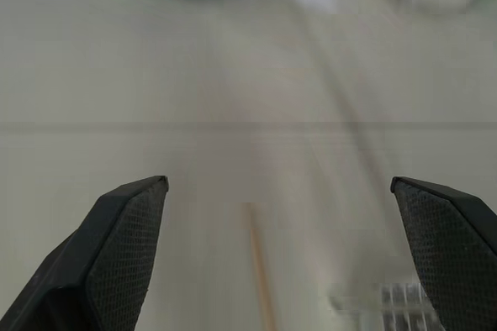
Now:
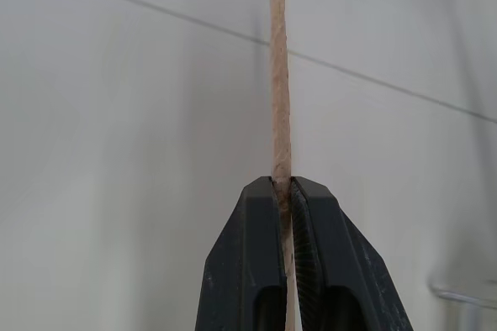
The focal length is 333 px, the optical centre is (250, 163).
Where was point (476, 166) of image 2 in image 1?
[372, 180]
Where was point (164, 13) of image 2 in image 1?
[48, 135]
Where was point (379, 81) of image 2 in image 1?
[261, 131]
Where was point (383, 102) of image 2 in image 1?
[268, 149]
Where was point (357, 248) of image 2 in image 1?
on the gripper
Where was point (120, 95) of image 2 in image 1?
[16, 218]
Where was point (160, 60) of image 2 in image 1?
[49, 177]
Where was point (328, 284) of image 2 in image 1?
on the gripper
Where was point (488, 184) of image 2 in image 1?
[387, 193]
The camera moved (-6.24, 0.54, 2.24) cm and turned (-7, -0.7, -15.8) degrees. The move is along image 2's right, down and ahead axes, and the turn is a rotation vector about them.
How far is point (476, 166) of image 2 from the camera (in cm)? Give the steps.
Same point in image 1: (372, 180)
Lens distortion: small
With the camera's turn undone = (372, 180) rotated by (7, 0.7, 15.8) degrees = (372, 173)
Parallax in x = 372 − 476 = -104 px
Pixels from centre = 372 − 250 = 122 px
Depth = (focal length × move right − pixels from centre × move ahead) / parallax = (333 × (-6.24) − 122 × 2.24) / (-104) = (-2077.92 − 273.28) / (-104) = -2351.2 / (-104) = 22.6 cm
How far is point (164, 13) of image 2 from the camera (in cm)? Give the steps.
Same point in image 1: (48, 135)
Lens distortion: small
With the camera's turn undone = (48, 135) rotated by (7, 0.7, 15.8) degrees = (69, 39)
Parallax in x = 69 − 164 = -95 px
Pixels from centre = 69 − 250 = -181 px
Depth = (focal length × move right − pixels from centre × move ahead) / parallax = (333 × (-6.24) − (-181) × 2.24) / (-95) = (-2077.92 − (-405.44)) / (-95) = -1672.48 / (-95) = 17.6 cm
